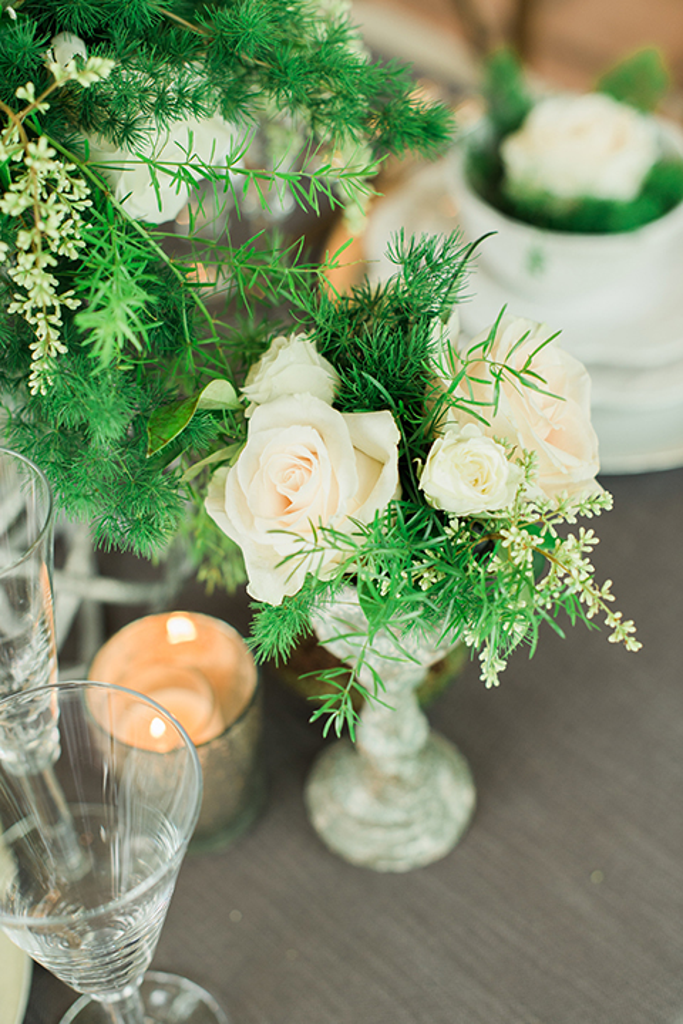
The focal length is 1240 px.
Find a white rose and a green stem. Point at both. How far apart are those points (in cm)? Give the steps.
White rose: at (302, 487), depth ≈ 39.7 cm
Green stem: at (140, 232), depth ≈ 41.6 cm
Difference in the image plane ≈ 10.2 cm
Depth difference = 41.6 − 39.7 = 1.9 cm
Straight-line distance = √(difference in the image plane² + depth difference²) = √(10.2² + 1.9²) = 10.4 cm
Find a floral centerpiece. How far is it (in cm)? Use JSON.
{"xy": [416, 474], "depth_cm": 43.7}
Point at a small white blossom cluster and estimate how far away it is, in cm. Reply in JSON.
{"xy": [555, 576], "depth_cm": 41.7}
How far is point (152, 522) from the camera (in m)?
0.455
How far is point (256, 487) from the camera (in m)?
0.401
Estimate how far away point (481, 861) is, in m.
0.578
